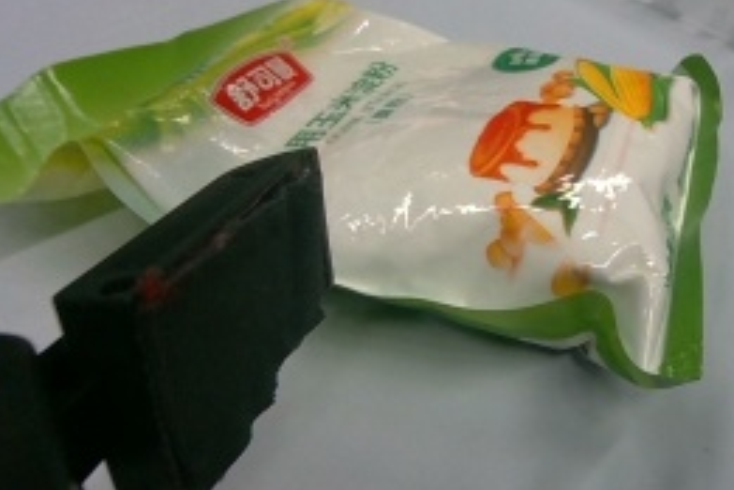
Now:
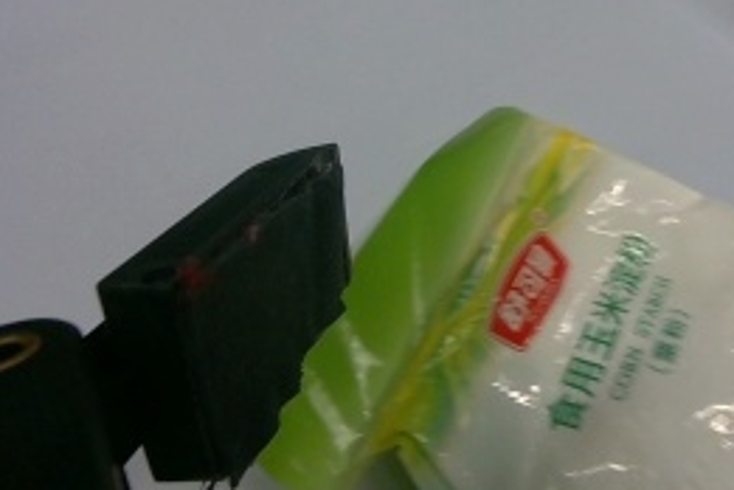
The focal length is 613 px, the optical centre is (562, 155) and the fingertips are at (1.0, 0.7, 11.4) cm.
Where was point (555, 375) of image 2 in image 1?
[280, 141]
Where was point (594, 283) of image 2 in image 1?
[335, 89]
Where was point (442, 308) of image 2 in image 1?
[166, 81]
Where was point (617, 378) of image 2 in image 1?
[334, 134]
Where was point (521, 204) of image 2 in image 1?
[267, 30]
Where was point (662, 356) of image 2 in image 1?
[378, 116]
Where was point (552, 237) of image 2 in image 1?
[298, 58]
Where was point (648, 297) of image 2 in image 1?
[381, 92]
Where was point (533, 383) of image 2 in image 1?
[255, 144]
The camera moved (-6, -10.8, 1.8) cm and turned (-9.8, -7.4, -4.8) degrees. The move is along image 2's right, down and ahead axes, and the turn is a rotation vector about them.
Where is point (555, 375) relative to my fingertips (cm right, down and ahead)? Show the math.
In image 1: (280, 141)
Lens distortion: small
Corrected for the turn = (280, 141) rotated by (9.8, 7.4, 4.8) degrees = (373, 18)
Shift in y = 18 - 375 = -357 px
Pixels from centre = 18 - 155 = -137 px
Depth = (focal length · move down - pixels from centre · move ahead) / shift = (613 · (-10.8) - (-137) · 1.8) / (-357) = (-6620.4 - (-246.6)) / (-357) = -6373.8 / (-357) = 17.9 cm
Right of the camera = (x - centre x) · depth / focal length = (555 - 562) · 17.9 / 613 = -0.2 cm
Down from the camera = (y - centre y) · depth / focal length = (375 - 155) · 17.9 / 613 = 6.4 cm
Offset = (right, down, depth) - fingertips = (-0.2, 6.4, 17.9) - (1.0, 0.7, 11.4) = (-1.2, 5.7, 6.5) cm
Between the fingers? no
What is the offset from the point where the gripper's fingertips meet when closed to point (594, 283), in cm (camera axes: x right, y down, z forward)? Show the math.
In image 1: (335, 89)
Lens distortion: small
Corrected for the turn = (335, 89) rotated by (9.8, 7.4, 4.8) degrees = (426, -31)
Shift in y = -31 - 283 = -314 px
Pixels from centre = -31 - 155 = -186 px
Depth = (focal length · move down - pixels from centre · move ahead) / shift = (613 · (-10.8) - (-186) · 1.8) / (-314) = (-6620.4 - (-334.8)) / (-314) = -6285.6 / (-314) = 20.0 cm
Right of the camera = (x - centre x) · depth / focal length = (594 - 562) · 20.0 / 613 = 1.0 cm
Down from the camera = (y - centre y) · depth / focal length = (283 - 155) · 20.0 / 613 = 4.2 cm
Offset = (right, down, depth) - fingertips = (1.0, 4.2, 20.0) - (1.0, 0.7, 11.4) = (0.0, 3.5, 8.6) cm
Between the fingers? no
